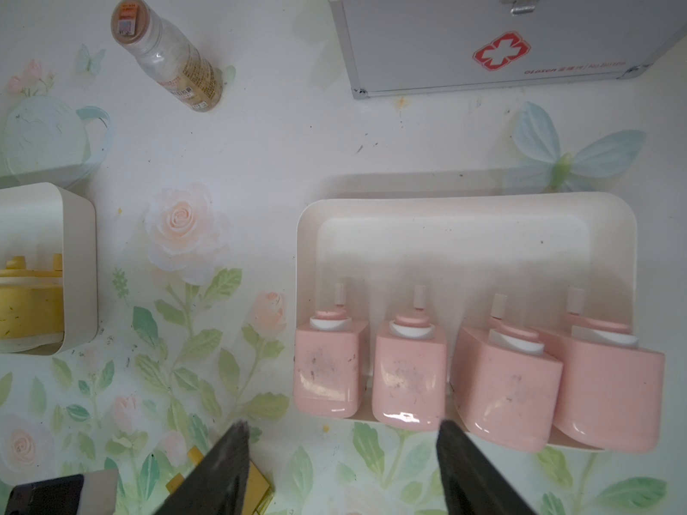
- Report the depth value at point (x=183, y=331).
(A) 13.3 inches (B) 24.6 inches
- A
- Based on this photo, what's the distance between point (x=362, y=155) and point (x=200, y=21)?
(A) 9.8 inches (B) 6.4 inches
- A
- I want to know how far point (x=263, y=222) is from point (x=574, y=489).
(A) 23.6 inches (B) 15.0 inches (C) 9.6 inches
- B
- Depth estimate for point (x=362, y=155), please.
(A) 4.1 inches (B) 12.0 inches (C) 8.3 inches (D) 5.8 inches
- B
- quick q: point (x=349, y=403) under 4 inches from the cam?
(A) Yes (B) No
- B
